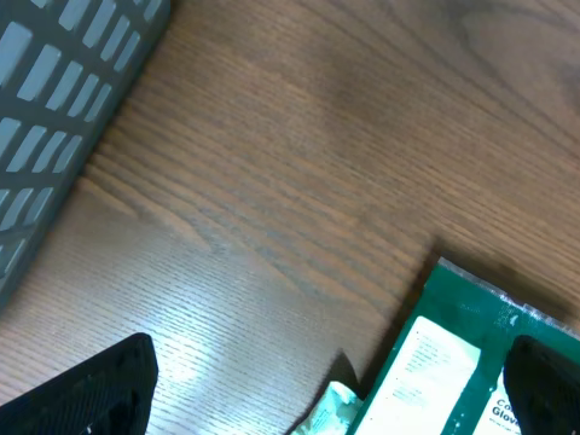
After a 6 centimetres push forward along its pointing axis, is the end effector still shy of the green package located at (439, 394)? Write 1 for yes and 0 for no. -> 1
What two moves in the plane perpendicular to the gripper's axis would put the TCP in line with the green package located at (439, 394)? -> Right by 7.9 centimetres, down by 16.2 centimetres.
